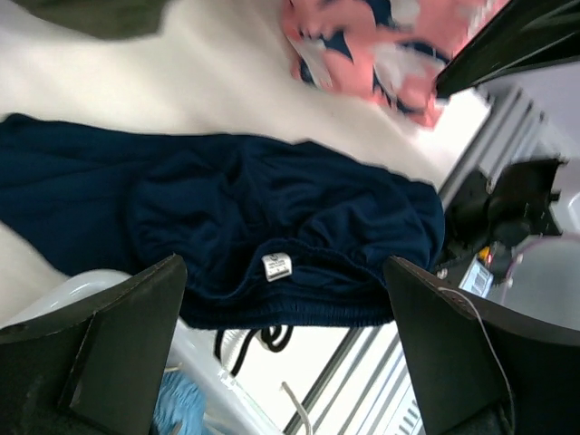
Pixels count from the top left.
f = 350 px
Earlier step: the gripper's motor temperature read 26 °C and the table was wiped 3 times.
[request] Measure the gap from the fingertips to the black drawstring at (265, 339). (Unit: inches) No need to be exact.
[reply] Roughly 10 inches
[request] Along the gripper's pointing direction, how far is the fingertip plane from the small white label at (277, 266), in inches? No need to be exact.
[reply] Roughly 5 inches
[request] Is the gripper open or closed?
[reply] The gripper is open, with its two fingers spread apart.
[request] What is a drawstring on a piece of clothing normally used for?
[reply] Tightening the clothing
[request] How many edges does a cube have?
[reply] 12 edges
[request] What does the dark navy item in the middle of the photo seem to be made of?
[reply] It seems to be made of soft fabric.
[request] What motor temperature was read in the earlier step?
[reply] 26 °C
